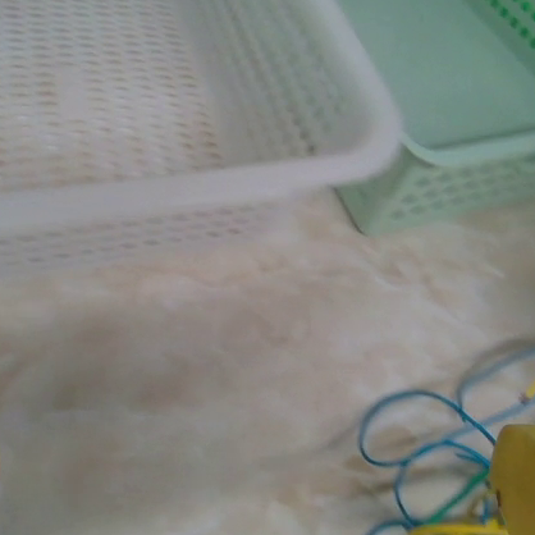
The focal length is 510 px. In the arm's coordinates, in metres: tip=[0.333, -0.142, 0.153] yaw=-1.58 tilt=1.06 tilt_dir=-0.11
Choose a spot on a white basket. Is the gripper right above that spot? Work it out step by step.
White basket: at (49, 110)
Going straight down, the gripper lands at: (177, 532)
Error right in the picture ≈ -0.100 m
Error up in the picture ≈ 0.231 m
Picture right, in the arm's axes = (cos(yaw), sin(yaw)) = (cos(-1.58), sin(-1.58)) = (-0.009, -1.000)
Picture up, in the arm's axes = (-sin(yaw), cos(yaw)) = (1.000, -0.009)
Move = error right * picture right + error up * picture up = -0.100 * (-0.009, -1.000) + 0.231 * (1.000, -0.009) = (0.232, 0.098) m
Goal = tip + move = (0.333, -0.142) + (0.232, 0.098) = (0.565, -0.044) m
Length of the move = sqrt(0.232^2 + 0.098^2) = 0.252 m
Lined up (within 0.02 m)? 0.252 >= 0.02, so no
